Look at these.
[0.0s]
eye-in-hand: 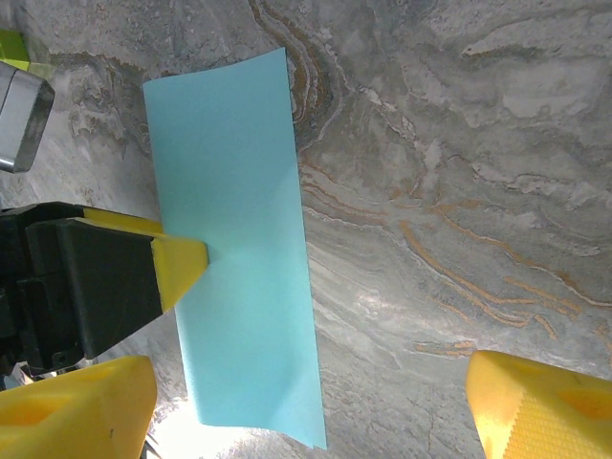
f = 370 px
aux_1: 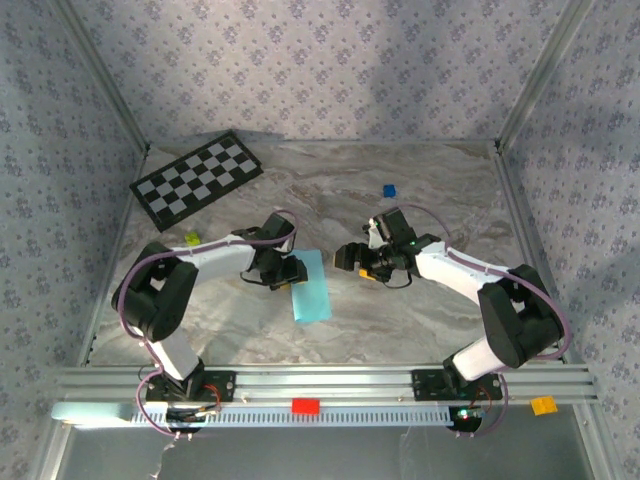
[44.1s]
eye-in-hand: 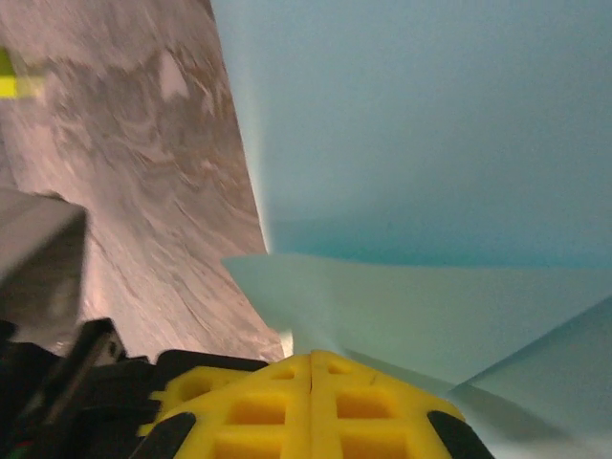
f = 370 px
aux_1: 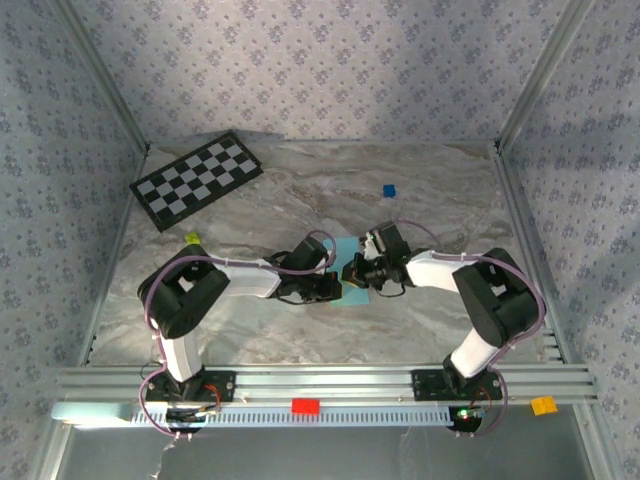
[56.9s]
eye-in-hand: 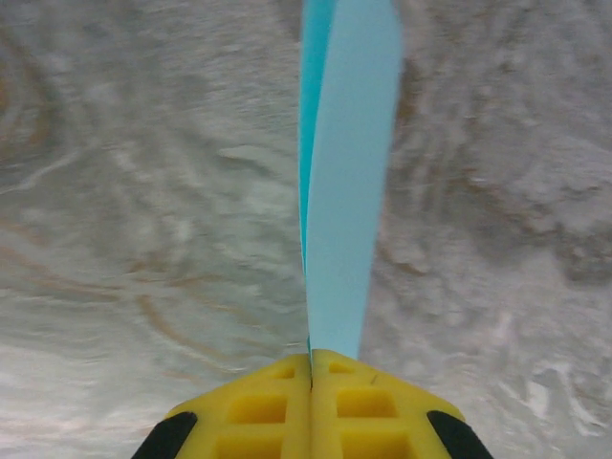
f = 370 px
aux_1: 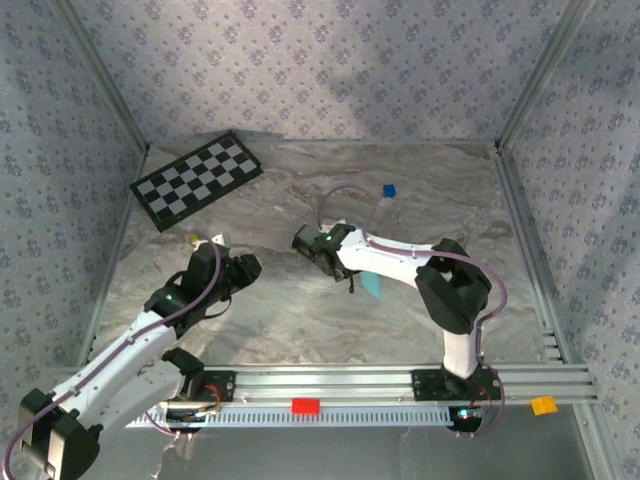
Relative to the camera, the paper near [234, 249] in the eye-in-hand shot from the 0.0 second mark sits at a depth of 20 cm.
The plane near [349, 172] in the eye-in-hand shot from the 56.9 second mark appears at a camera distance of 17 cm.
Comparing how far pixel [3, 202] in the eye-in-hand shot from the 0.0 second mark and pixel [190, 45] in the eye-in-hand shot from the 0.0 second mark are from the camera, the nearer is pixel [190, 45] in the eye-in-hand shot from the 0.0 second mark.
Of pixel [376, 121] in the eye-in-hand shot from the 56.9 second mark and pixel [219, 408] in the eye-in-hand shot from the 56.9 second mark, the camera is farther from pixel [376, 121] in the eye-in-hand shot from the 56.9 second mark.
